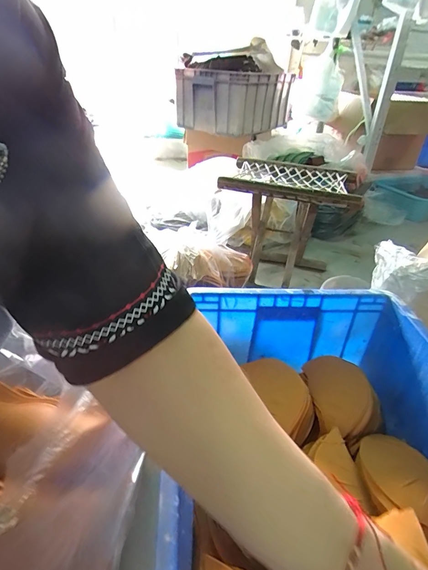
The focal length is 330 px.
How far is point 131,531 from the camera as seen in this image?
44.1cm

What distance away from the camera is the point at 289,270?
3.098 ft

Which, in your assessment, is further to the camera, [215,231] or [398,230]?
[398,230]

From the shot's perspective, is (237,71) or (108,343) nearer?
(108,343)

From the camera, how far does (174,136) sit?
2.249m

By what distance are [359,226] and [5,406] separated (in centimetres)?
128.5

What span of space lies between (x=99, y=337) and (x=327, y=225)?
1152 mm

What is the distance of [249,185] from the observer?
763 mm

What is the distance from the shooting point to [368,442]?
475 millimetres

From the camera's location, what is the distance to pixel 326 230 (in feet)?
4.054

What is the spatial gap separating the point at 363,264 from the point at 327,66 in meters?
1.231

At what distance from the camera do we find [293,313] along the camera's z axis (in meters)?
0.551

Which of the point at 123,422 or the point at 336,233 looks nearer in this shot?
the point at 123,422

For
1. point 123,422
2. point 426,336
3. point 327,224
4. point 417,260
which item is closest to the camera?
point 123,422

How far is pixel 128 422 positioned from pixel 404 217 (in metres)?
1.468

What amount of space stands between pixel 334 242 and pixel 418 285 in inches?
24.24

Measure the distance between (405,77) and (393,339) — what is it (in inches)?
45.25

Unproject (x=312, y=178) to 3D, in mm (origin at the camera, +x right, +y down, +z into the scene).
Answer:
(253, -274, 853)

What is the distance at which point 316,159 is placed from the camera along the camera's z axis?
119.5 centimetres

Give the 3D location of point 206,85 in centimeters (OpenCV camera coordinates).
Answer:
(-3.0, -80.9, 134.0)

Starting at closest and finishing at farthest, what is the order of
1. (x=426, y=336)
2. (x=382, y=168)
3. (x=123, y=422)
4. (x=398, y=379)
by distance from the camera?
(x=123, y=422) → (x=426, y=336) → (x=398, y=379) → (x=382, y=168)

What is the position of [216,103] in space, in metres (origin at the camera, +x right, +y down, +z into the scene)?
(0.012, -0.734, 1.342)

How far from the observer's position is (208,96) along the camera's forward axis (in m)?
1.352
